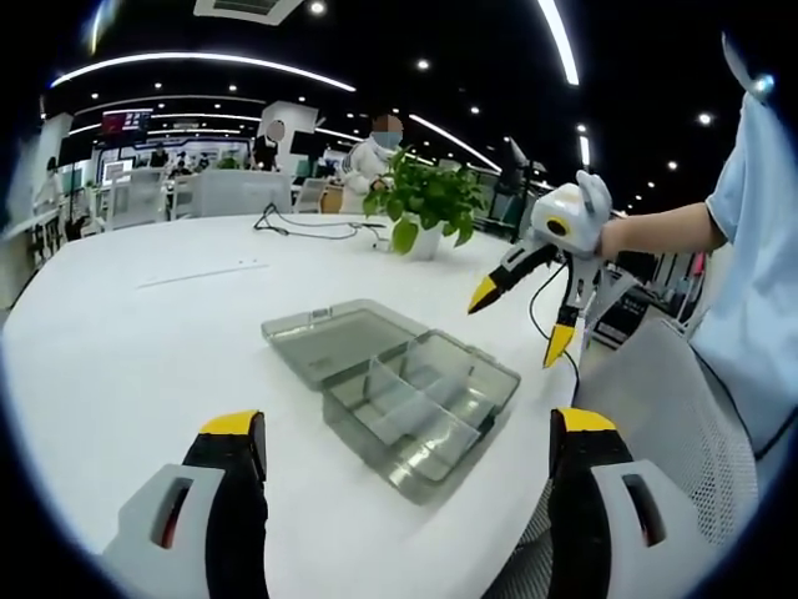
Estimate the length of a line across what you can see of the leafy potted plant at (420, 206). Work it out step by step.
Physical size ≈ 29.4 cm
Opposite edges: (372, 191), (473, 224)
Size in the image = √((473 - 372)² + (224 - 191)²) = 106 px
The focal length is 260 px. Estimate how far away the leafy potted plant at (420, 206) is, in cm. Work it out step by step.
Depth = focal length × physical size / size in the image = 260 × 29.4 / 106 = 72.1 cm
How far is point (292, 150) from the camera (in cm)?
308.6
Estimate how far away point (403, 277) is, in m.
0.586
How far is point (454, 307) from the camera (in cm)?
49.3
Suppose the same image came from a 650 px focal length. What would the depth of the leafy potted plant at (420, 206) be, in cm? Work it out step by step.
Depth = focal length × physical size / size in the image = 650 × 29.4 / 106 = 180.3 cm
